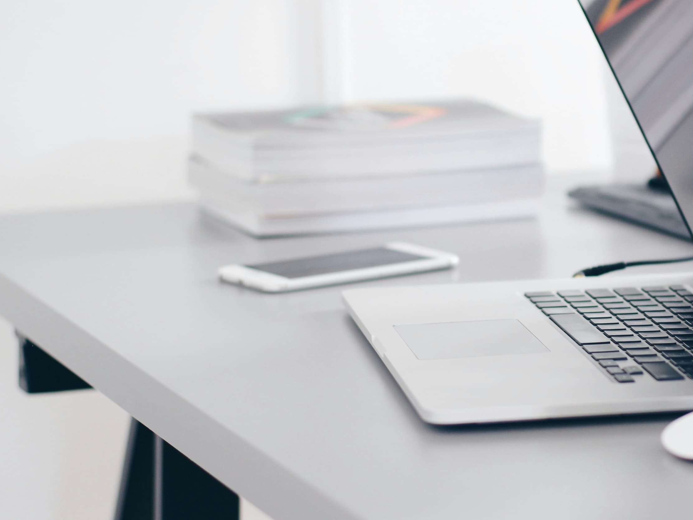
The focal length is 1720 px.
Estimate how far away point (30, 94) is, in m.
1.552
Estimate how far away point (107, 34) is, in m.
1.568
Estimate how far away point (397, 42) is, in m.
1.706
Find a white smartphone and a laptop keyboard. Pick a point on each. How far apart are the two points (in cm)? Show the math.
White smartphone: pixel (337, 269), depth ≈ 109.9 cm
Laptop keyboard: pixel (646, 332), depth ≈ 90.2 cm
Difference across the image ≈ 18.4 cm
Depth difference = 109.9 − 90.2 = 19.7 cm
Straight-line distance = √(difference across the image² + depth difference²) = √(18.4² + 19.7²) = 27.0 cm
